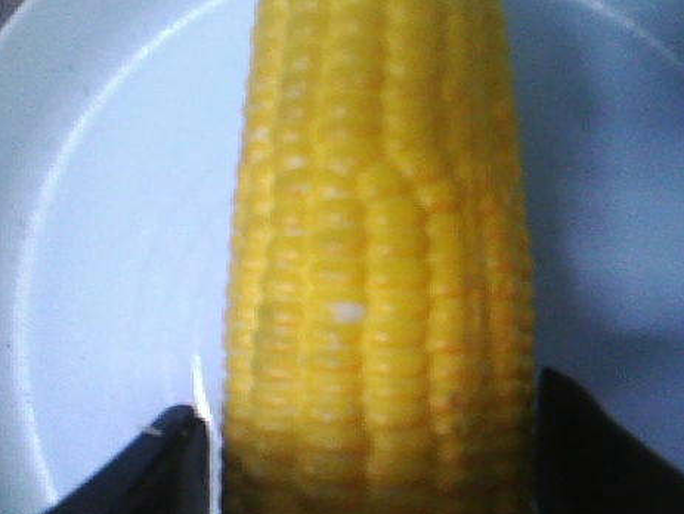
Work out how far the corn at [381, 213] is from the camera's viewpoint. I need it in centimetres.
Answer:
8.9 centimetres
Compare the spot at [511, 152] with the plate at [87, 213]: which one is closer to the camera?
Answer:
the spot at [511, 152]
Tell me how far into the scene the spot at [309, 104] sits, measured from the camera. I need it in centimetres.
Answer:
9.6 centimetres
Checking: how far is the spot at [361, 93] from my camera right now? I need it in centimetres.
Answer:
9.5 centimetres
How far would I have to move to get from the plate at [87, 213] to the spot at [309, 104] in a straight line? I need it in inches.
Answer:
3.2 inches
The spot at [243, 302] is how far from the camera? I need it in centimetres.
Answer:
9.9 centimetres
